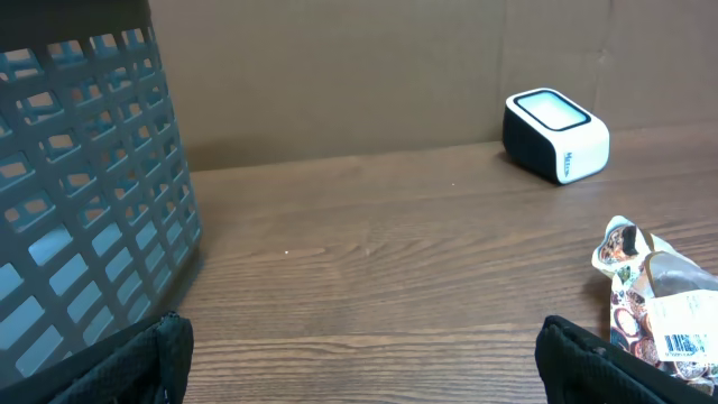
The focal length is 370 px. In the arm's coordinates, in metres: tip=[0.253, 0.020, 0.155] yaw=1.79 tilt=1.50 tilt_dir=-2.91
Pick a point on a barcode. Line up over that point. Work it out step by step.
Barcode: at (684, 343)
Where the gripper would land: below the image
Error right in the image ≈ 0.189 m
Error up in the image ≈ 0.087 m
Image right, in the arm's axes = (cos(yaw), sin(yaw)) = (cos(1.79), sin(1.79)) = (-0.217, 0.976)
Image up, in the arm's axes = (-sin(yaw), cos(yaw)) = (-0.976, -0.217)
Move = error right × image right + error up × image up = 0.189 × (-0.217, 0.976) + 0.087 × (-0.976, -0.217) = (-0.126, 0.166) m
Target = tip + move = (0.253, 0.020) + (-0.126, 0.166) = (0.127, 0.186) m
Distance to move = √((-0.126)² + 0.166²) = 0.208 m
Lined up already (within 0.02 m)? 0.208 ≥ 0.02, so no
